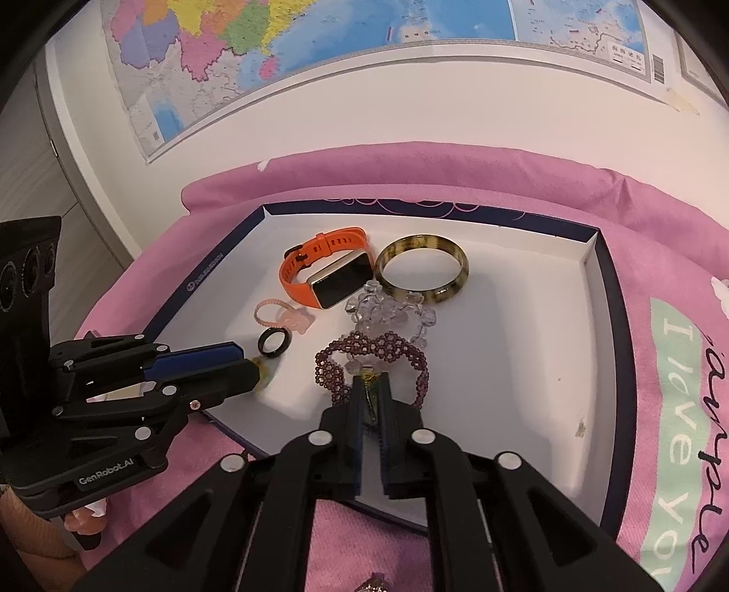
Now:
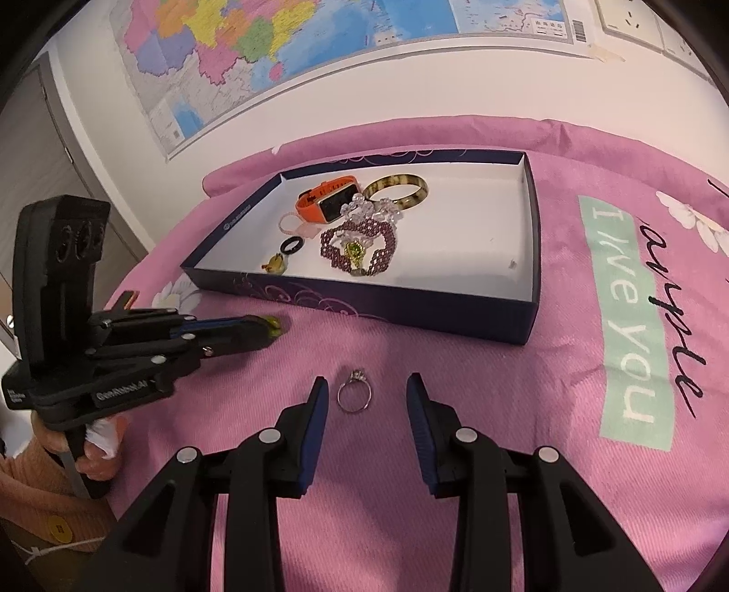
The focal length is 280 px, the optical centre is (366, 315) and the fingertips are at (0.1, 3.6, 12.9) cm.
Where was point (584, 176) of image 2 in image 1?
[653, 262]
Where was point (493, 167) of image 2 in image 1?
[554, 240]
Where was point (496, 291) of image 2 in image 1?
[559, 475]
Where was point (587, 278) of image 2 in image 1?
[651, 434]
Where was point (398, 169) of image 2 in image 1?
[426, 225]
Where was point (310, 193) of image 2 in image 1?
[301, 250]
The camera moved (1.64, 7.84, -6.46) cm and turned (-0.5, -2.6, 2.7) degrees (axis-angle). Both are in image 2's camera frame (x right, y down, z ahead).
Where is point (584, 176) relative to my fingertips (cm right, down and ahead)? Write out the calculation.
In image 1: (653, 262)
Lens distortion: too large to triangulate
Estimated depth ≈ 17.9 cm
Right of the camera ≈ 20.6 cm
Down from the camera ≈ -13.1 cm
From the fingertips = (right, down, depth) − fingertips = (20.6, -13.1, 17.9) − (0.1, 3.6, 12.9) = (20.5, -16.7, 5.0) cm
Between the fingers? no
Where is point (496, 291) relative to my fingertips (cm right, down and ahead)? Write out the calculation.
In image 1: (559, 475)
Lens distortion: too large to triangulate
Estimated depth ≈ 14.7 cm
Right of the camera ≈ 7.5 cm
Down from the camera ≈ -1.4 cm
From the fingertips = (right, down, depth) − fingertips = (7.5, -1.4, 14.7) − (0.1, 3.6, 12.9) = (7.4, -5.0, 1.8) cm
Between the fingers? no
